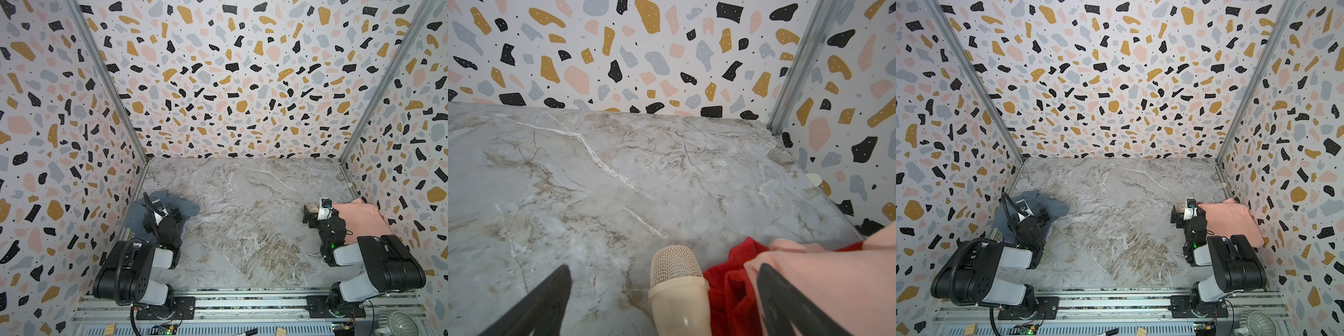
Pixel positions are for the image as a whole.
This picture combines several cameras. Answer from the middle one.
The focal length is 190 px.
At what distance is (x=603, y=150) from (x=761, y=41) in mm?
391

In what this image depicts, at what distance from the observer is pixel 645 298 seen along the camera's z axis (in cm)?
17.1

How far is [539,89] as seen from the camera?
0.44m

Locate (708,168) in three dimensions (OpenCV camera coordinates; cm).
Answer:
(6.1, 0.0, 32.1)

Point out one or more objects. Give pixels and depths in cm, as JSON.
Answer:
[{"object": "red t-shirt", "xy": [725, 279], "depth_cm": 15.6}, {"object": "salmon t-shirt", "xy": [851, 277], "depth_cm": 14.0}]

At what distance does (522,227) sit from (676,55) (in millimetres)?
402

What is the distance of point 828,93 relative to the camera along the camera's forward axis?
37.5 cm

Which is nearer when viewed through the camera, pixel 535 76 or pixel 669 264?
pixel 669 264

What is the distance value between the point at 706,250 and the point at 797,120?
0.40m

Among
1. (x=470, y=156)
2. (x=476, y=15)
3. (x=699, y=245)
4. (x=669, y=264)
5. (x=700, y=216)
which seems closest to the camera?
(x=669, y=264)

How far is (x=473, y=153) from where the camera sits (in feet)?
0.96

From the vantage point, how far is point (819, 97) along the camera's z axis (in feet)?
1.29

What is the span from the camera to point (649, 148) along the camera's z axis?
1.136 feet

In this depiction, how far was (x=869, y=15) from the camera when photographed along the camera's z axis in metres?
0.31

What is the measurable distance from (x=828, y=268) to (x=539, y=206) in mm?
295

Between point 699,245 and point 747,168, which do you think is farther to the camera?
point 747,168

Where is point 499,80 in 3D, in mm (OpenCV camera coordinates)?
(-400, -191, 421)

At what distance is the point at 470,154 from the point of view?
0.947 ft
